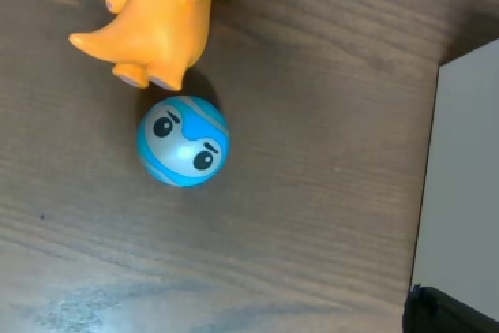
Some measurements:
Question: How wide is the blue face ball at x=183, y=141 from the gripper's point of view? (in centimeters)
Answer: 5.5

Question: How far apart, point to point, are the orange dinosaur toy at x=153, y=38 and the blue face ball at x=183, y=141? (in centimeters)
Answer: 6.5

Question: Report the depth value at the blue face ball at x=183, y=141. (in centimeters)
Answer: 25.9

